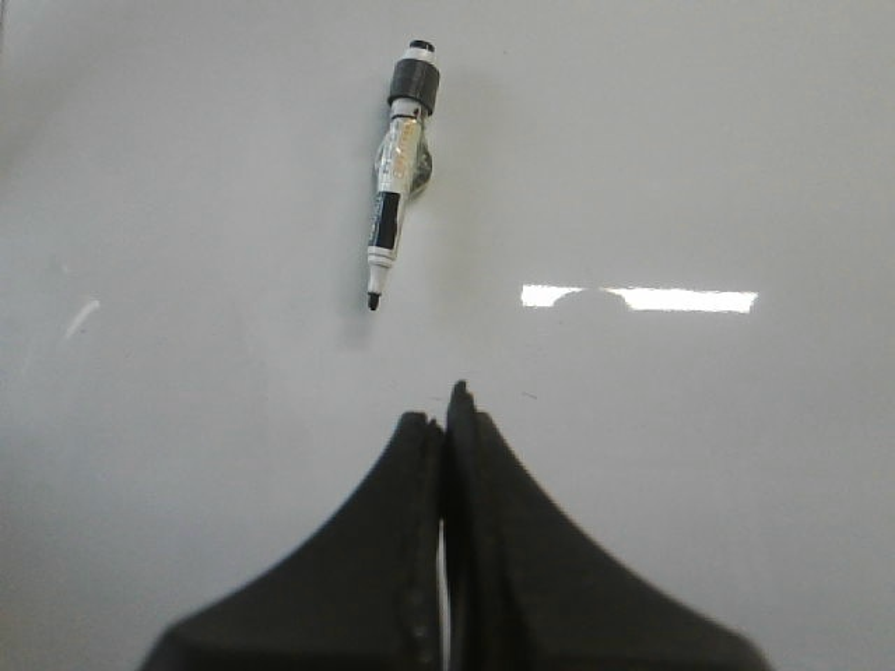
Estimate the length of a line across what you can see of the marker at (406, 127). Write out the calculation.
Actual size: about 10.9 cm
Edges: (395, 259), (414, 41)
Apparent size = sqrt((414 - 395)^2 + (259 - 41)^2) = 219 px
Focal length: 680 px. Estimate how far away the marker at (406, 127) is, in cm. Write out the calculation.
Depth = focal length * actual size / apparent size = 680 * 10.9 / 219 = 33.8 cm
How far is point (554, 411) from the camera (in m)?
0.35
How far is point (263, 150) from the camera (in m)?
0.37
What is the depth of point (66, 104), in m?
0.37
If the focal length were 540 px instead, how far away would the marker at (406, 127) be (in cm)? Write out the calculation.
Depth = focal length * actual size / apparent size = 540 * 10.9 / 219 = 26.9 cm
